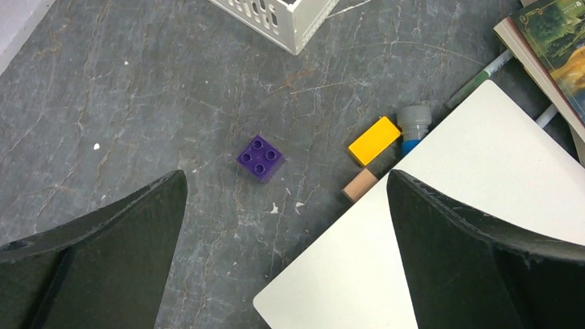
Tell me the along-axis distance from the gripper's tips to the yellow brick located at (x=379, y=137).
13.8 centimeters
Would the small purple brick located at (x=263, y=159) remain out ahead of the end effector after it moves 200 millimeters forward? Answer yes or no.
no
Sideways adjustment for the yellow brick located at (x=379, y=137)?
9.1 centimeters to the right
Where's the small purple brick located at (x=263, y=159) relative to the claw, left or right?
left
